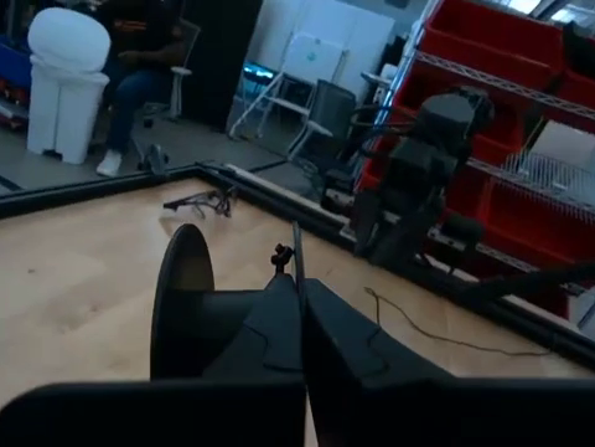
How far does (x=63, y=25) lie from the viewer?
2200mm

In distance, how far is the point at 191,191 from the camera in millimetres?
659

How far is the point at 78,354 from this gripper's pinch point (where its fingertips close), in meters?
0.247

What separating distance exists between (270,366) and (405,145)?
1.396ft

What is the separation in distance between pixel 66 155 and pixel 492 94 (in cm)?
248.2

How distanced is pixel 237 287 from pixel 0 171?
230.8 cm

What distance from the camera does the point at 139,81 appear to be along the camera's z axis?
8.428 feet

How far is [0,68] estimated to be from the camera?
264.6 centimetres

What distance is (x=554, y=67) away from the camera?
160.8cm

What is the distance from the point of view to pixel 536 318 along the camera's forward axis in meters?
0.652

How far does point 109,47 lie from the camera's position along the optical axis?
7.861ft

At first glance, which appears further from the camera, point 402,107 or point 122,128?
point 122,128

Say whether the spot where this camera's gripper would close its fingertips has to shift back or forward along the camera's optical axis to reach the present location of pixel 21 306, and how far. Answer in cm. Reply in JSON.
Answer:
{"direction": "forward", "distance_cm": 18.9}

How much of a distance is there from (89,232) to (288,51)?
14.509 feet

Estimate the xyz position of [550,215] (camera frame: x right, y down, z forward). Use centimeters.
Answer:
(107.9, -3.4, 179.6)

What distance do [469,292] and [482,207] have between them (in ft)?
4.029

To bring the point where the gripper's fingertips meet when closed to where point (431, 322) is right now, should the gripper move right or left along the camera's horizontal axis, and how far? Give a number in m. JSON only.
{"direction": "right", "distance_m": 0.179}

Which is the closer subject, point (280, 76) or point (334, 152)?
point (334, 152)

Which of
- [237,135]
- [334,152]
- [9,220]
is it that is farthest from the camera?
[237,135]

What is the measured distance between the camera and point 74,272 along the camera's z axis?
362mm

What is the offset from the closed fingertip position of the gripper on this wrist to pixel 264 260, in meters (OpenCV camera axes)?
(-0.046, 0.029, 0.424)

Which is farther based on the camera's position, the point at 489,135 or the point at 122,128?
the point at 122,128

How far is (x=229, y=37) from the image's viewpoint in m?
3.704

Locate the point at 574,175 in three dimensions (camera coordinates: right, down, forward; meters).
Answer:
(1.318, -0.228, 2.015)

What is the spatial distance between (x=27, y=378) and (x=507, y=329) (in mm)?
624

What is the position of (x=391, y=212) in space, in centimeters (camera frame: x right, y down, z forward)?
(10.9, -1.2, 48.5)

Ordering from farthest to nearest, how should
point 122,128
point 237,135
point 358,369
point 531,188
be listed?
point 237,135 > point 122,128 > point 531,188 > point 358,369
